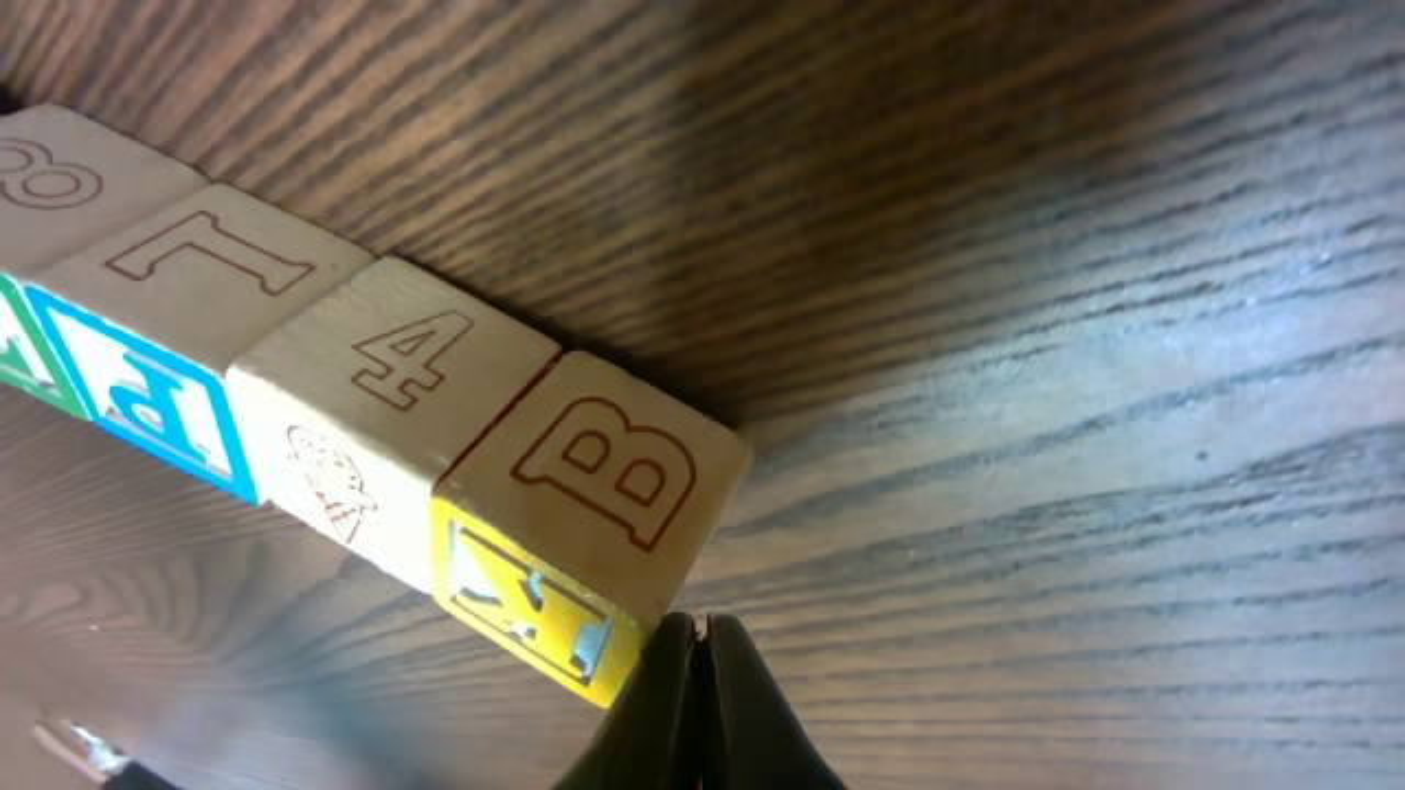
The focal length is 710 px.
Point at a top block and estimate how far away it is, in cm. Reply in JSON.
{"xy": [178, 292], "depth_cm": 9.6}
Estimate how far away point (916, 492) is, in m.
0.102
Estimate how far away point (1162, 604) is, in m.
0.099
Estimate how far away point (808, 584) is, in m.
0.124
